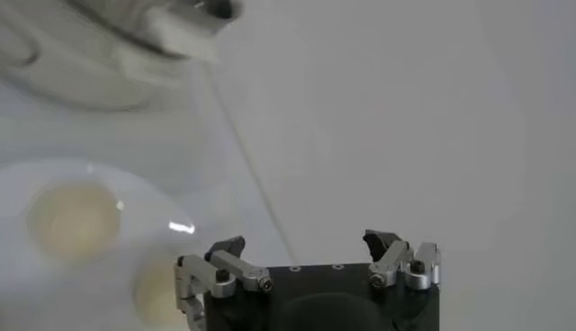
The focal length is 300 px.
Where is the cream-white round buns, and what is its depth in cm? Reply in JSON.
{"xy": [74, 220], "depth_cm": 32.8}
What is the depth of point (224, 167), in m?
0.614
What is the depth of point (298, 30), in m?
0.571
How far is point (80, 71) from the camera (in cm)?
35.1
